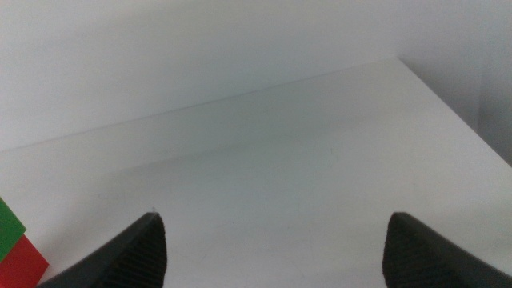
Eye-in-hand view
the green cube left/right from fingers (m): 0.23 left
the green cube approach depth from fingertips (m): 0.19
